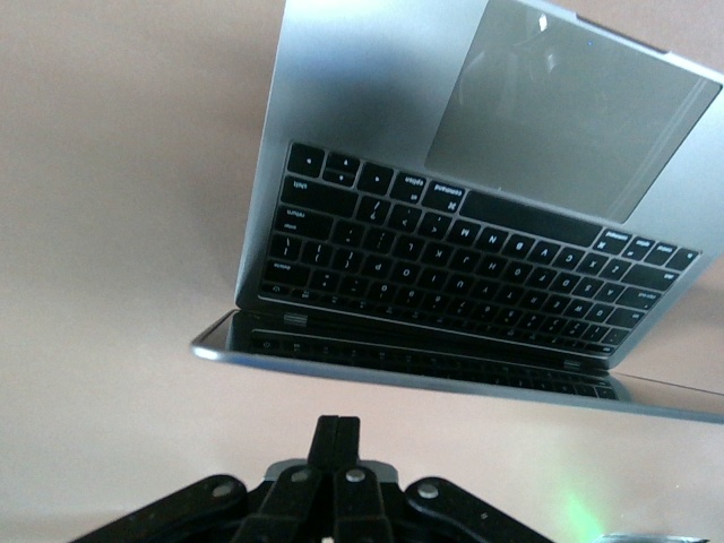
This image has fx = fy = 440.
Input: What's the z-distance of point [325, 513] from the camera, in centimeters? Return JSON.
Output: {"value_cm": 12.3}
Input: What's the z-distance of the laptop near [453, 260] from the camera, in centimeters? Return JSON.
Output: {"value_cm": 27.3}
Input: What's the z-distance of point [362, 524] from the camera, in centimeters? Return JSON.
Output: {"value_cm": 9.0}
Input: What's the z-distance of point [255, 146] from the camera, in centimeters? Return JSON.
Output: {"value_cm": 22.6}
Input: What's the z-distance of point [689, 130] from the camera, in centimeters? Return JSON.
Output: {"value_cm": 23.6}
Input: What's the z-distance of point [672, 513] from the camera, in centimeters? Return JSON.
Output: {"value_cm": 55.0}
